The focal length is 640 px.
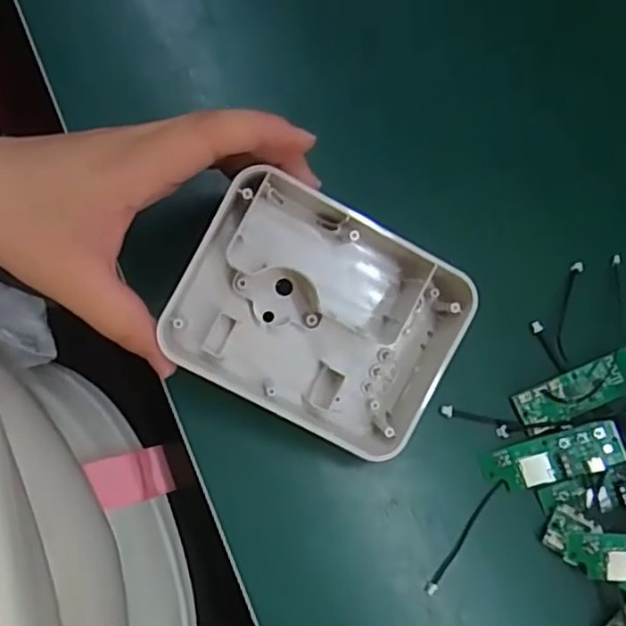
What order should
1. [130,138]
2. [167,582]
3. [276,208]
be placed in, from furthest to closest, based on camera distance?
[167,582] → [276,208] → [130,138]

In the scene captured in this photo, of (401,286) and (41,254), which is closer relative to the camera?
(41,254)

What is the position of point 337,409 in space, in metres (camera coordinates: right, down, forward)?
(0.013, 0.050, 0.332)

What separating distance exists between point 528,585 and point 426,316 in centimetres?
14.6

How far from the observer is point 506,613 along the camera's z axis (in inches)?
12.67

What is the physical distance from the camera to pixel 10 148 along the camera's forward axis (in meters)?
0.294

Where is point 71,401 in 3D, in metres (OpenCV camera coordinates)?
(-0.154, 0.057, 0.410)

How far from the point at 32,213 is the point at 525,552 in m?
0.287

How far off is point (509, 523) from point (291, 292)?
0.538 feet

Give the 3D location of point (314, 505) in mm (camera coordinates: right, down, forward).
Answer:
(1, 99, 332)

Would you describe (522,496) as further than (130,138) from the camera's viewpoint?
Yes

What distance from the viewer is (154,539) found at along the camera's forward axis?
15.62 inches

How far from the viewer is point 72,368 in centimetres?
43.9

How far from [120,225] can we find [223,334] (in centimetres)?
7.2

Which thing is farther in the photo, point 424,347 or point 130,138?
point 424,347

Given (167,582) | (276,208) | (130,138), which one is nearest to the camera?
(130,138)

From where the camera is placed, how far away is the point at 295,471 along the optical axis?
332 mm

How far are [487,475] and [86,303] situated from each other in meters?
0.217

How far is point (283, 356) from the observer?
328 mm

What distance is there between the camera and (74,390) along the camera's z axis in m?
0.419

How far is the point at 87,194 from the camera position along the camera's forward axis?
267 mm

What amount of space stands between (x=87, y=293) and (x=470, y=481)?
0.212 m

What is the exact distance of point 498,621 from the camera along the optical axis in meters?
0.321
